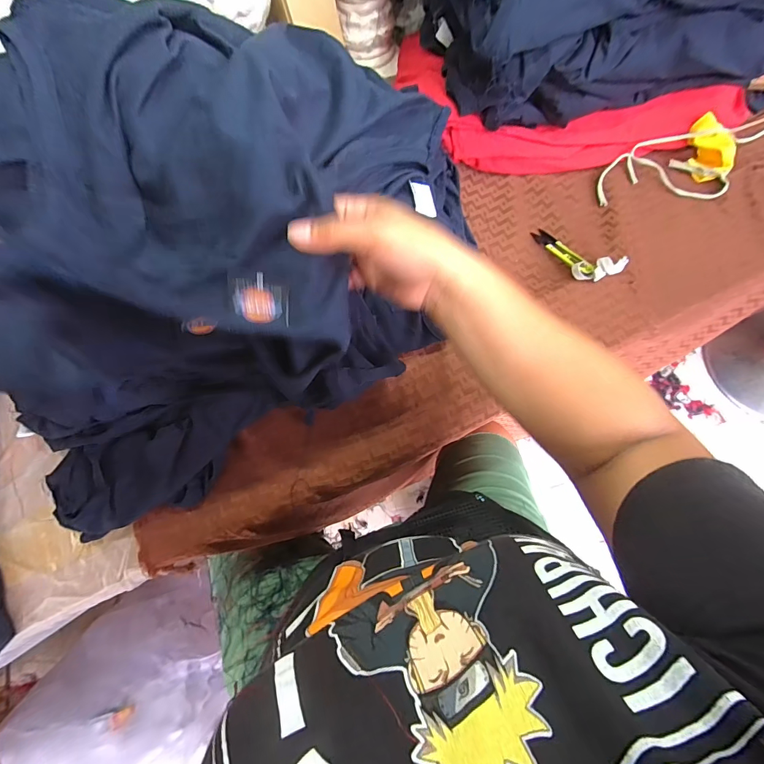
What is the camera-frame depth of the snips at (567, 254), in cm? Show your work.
Opposite edges: (530, 233), (592, 276)
Actual span across the view ≈ 9.8 cm
Span in the image = sqrt((592 - 530)^2 + (276 - 233)^2) = 75 px
Focal length ≈ 380 px
Depth = focal length * actual span / span in the image = 380 * 9.8 / 75 = 49.7 cm
